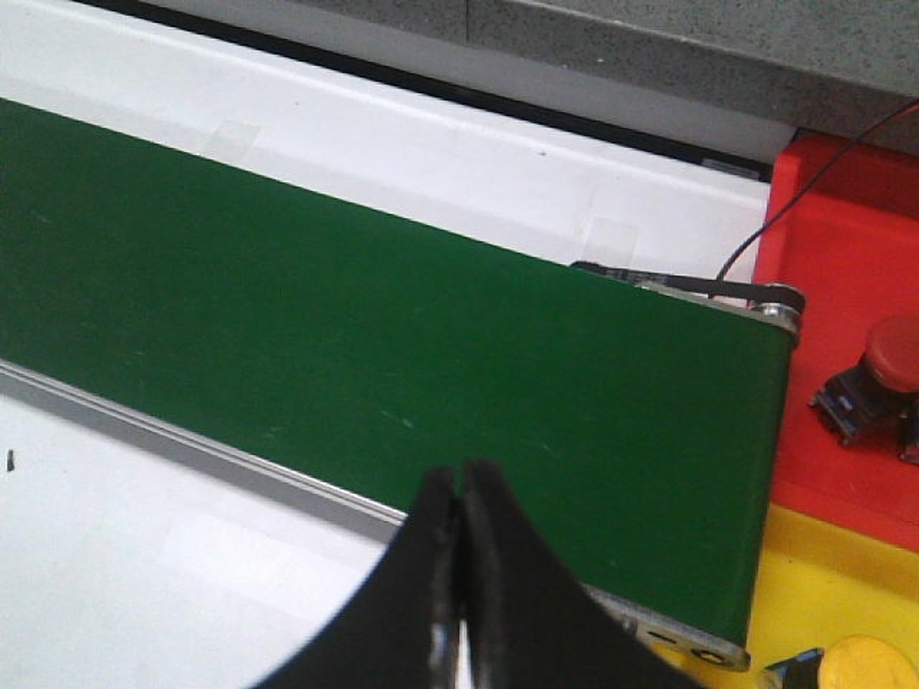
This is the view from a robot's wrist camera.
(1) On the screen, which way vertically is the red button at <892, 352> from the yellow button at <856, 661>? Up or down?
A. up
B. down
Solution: A
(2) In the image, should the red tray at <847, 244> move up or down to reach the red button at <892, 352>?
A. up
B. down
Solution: B
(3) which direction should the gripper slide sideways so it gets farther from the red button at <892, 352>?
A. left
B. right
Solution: A
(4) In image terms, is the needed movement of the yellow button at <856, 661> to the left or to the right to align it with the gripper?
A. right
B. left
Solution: B
